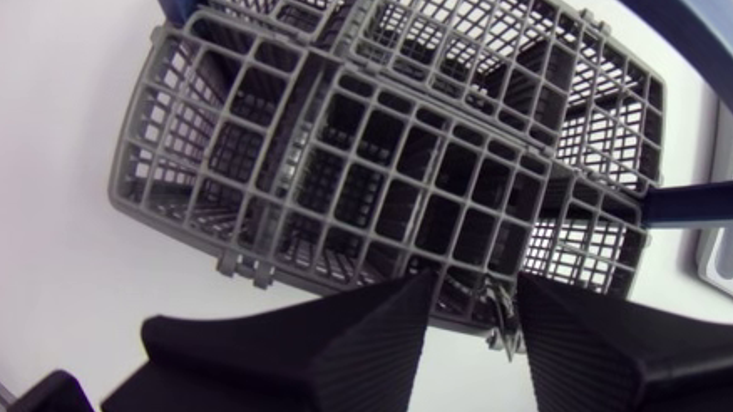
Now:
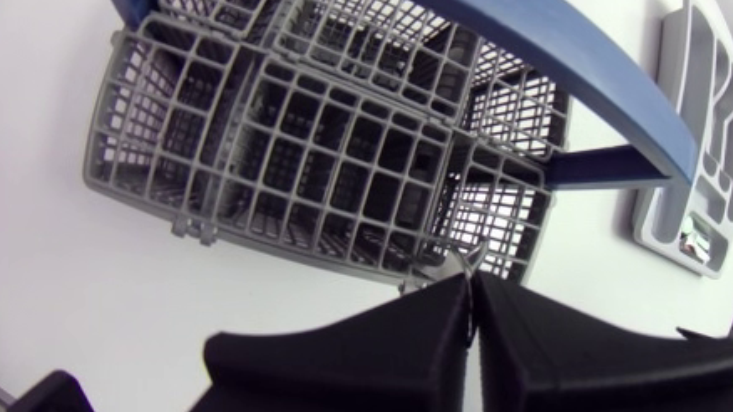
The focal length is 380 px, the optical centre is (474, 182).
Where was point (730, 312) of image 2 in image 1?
out of view
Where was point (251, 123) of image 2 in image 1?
[321, 144]
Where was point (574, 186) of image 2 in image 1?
[672, 224]
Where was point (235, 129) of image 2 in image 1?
[299, 151]
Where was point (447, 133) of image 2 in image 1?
[546, 164]
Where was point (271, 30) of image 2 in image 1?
[342, 38]
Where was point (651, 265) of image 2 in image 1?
[712, 302]
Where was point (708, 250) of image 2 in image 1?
out of view
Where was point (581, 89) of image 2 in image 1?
out of view
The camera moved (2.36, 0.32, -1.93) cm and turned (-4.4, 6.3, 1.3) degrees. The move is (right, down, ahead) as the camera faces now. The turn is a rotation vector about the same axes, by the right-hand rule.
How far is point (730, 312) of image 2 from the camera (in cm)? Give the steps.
Match in image 1: out of view, so can't triangulate
Depth by eye ≈ 64.6 cm
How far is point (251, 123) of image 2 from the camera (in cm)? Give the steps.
Match in image 1: (321, 144)
Lens distortion: too large to triangulate
Depth by eye ≈ 12.6 cm
